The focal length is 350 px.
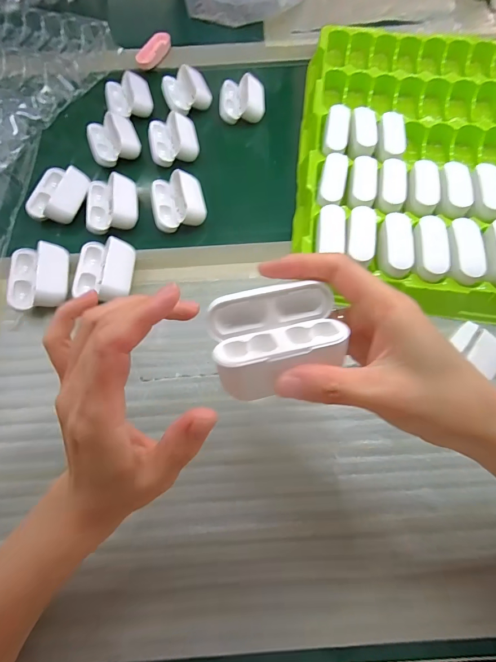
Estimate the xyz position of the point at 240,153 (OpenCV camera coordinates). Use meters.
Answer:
(-0.009, -0.217, 0.422)

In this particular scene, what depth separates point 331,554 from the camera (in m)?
0.250

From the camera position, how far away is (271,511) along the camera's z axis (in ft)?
0.871

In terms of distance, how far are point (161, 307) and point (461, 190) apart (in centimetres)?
33.1

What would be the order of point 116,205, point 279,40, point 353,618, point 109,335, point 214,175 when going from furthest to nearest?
point 279,40
point 214,175
point 116,205
point 353,618
point 109,335

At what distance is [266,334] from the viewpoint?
0.169 meters

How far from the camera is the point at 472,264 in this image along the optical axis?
11.66 inches

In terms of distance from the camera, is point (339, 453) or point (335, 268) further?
point (339, 453)

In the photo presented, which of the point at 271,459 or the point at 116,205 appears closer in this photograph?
the point at 271,459

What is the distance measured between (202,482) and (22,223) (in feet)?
1.109

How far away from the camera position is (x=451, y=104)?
43.1cm

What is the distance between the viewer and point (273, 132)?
429 mm

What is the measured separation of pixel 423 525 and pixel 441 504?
0.022m

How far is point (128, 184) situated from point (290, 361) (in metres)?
0.314

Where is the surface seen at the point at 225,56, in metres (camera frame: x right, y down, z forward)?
(-0.032, -0.386, 0.486)

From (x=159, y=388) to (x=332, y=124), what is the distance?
1.095 ft

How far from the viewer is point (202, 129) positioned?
434mm

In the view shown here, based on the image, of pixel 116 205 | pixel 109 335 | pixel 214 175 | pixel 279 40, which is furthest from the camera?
pixel 279 40

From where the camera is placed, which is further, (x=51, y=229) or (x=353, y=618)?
(x=51, y=229)

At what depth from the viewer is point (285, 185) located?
1.326 ft

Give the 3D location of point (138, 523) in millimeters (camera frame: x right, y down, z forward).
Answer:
(-82, 144, 258)

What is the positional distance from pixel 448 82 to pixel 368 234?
10.86 inches

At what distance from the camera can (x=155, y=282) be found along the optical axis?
13.28 inches
